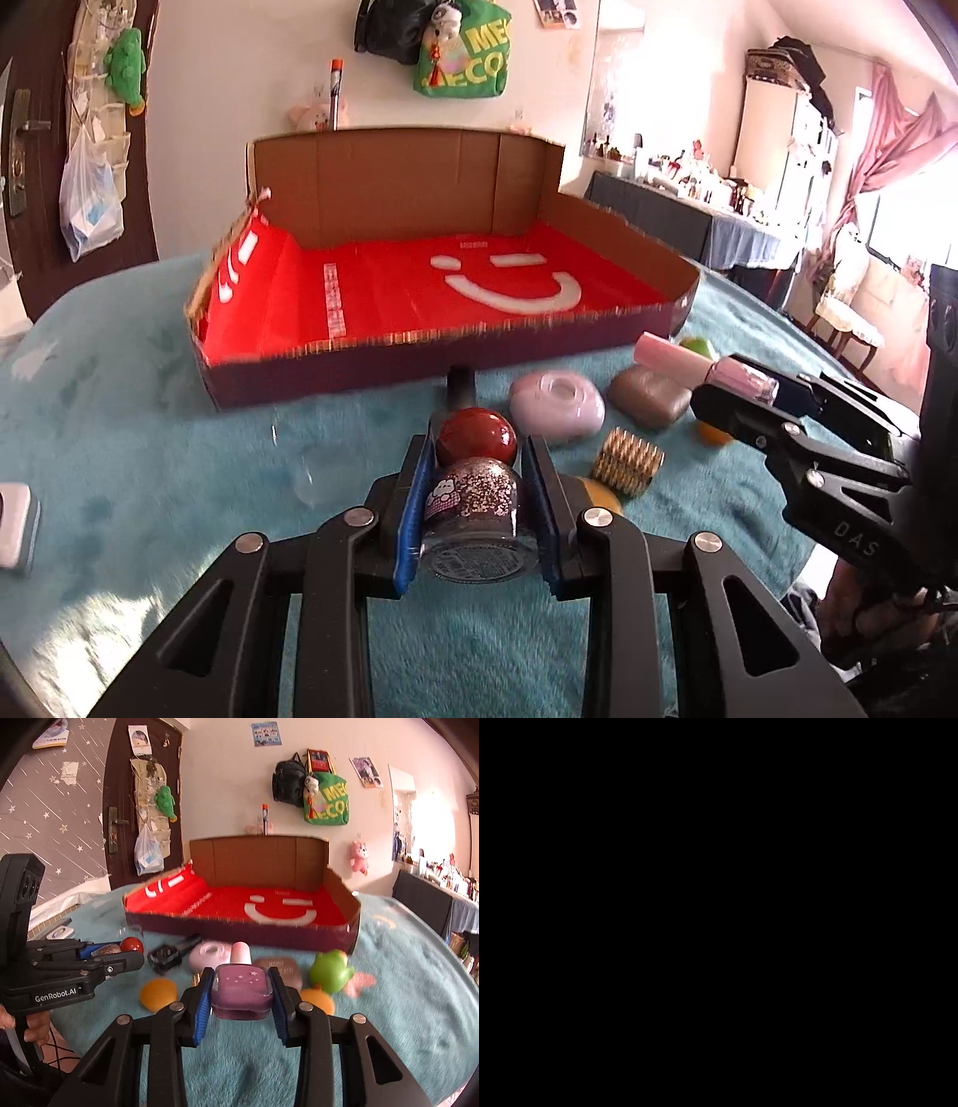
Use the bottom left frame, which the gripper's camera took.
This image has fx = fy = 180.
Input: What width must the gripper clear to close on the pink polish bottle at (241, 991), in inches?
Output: 1.3 inches.
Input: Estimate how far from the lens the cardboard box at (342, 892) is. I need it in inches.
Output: 10.0 inches.
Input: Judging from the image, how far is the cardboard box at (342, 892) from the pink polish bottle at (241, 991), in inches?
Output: 9.5 inches.
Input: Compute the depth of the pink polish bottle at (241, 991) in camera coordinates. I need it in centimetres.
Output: 9.5 centimetres.
